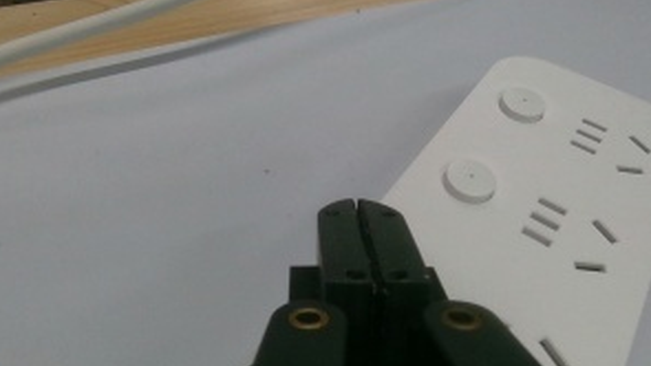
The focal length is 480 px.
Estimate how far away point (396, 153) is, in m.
0.183
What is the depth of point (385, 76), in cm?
21.1
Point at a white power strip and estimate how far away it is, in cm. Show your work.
Location: (532, 195)
Opposite edges: (450, 118), (650, 278)
Apparent span = √((650 − 450)² + (278 − 118)²) = 256 px
Actual span ≈ 6.9 cm
Distance from the camera = focal length × actual span / apparent span = 480 × 6.9 / 256 = 12.9 cm
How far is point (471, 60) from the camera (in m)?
0.223
